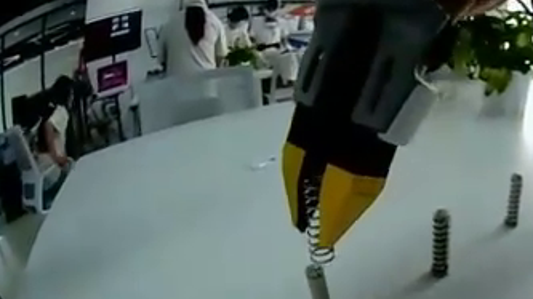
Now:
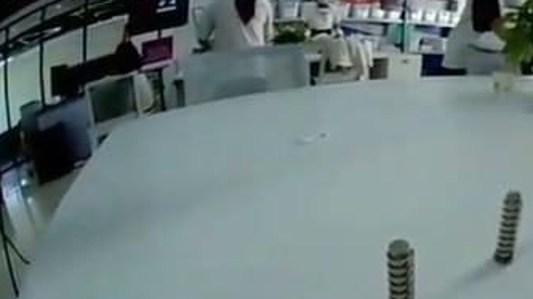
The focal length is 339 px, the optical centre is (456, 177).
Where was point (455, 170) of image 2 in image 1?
[402, 183]
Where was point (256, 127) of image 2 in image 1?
[213, 152]
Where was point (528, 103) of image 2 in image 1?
[473, 109]
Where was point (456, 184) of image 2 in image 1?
[404, 197]
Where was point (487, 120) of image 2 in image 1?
[433, 130]
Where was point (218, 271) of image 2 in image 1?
[191, 297]
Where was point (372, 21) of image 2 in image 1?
hidden
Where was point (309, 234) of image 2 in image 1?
[270, 256]
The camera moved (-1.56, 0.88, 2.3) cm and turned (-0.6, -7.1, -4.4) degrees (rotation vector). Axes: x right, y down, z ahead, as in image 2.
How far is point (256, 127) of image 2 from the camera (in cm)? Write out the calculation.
In image 1: (213, 152)
Lens distortion: too large to triangulate
Estimated depth ≈ 57.1 cm
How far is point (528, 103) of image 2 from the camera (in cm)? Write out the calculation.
In image 1: (473, 109)
Lens distortion: small
With the camera's turn undone = (473, 109) rotated by (0.6, 7.1, 4.4) degrees = (521, 107)
Parallax in x = 521 − 528 = -7 px, too small to triangulate
Estimated depth ≈ 92.4 cm
